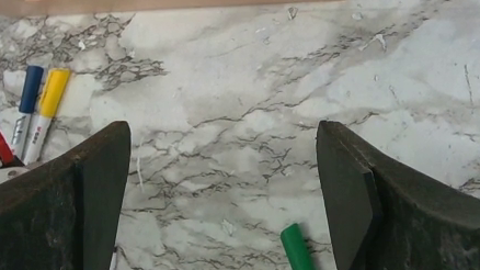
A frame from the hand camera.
Splitting the picture with one vertical line so the green cap at (304, 261) and the blue cap at (30, 89) land on different sides, which side gets the green cap at (304, 261): left or right?

right

Taking rightward in the camera view as positive, is the sideways position of the green cap at (304, 261) minus that of the gripper positive or negative?

positive

Moving sideways at a steady speed, the blue cap at (30, 89) would exit the picture slowest by heading which way, right or left?

right

If the blue cap at (30, 89) were put where the green cap at (304, 261) is and the green cap at (304, 261) where the blue cap at (30, 89) is, would the green cap at (304, 261) be moving toward the camera?

no

